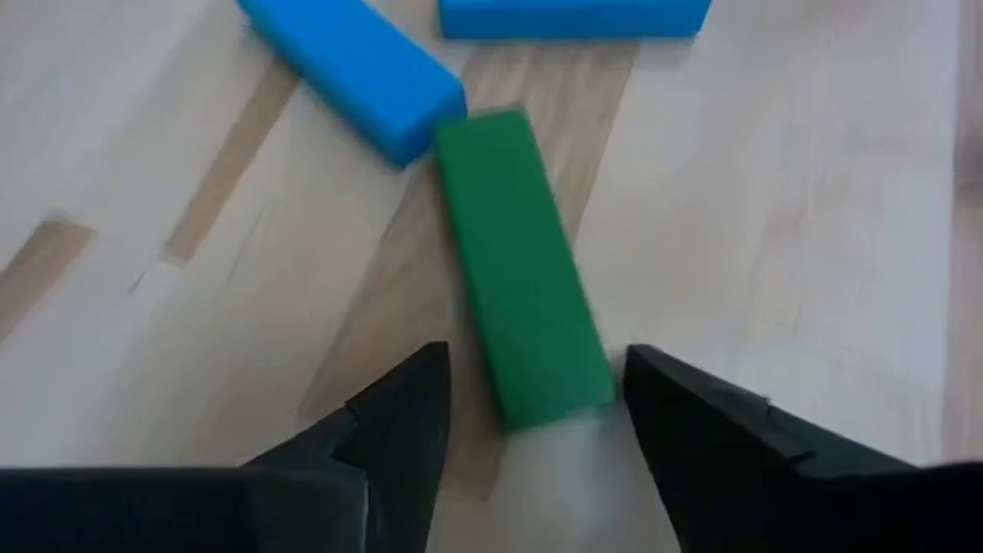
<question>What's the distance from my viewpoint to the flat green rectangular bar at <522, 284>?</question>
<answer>Roughly 10.5 cm</answer>
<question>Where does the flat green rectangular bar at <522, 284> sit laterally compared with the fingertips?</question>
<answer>0.6 cm left</answer>
